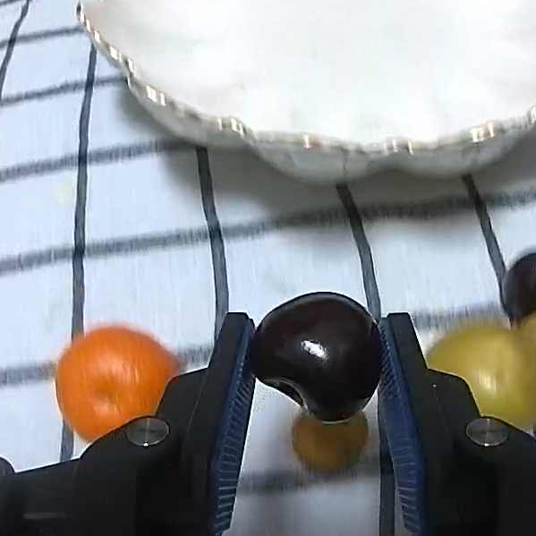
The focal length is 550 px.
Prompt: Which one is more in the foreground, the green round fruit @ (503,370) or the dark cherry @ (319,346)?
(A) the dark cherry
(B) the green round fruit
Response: A

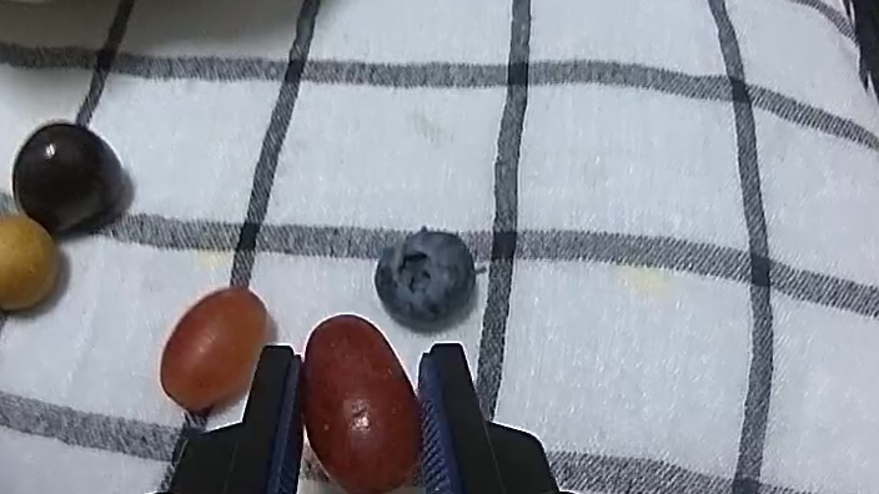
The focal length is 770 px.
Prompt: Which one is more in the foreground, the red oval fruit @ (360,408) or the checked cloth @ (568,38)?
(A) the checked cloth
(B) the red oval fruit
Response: B

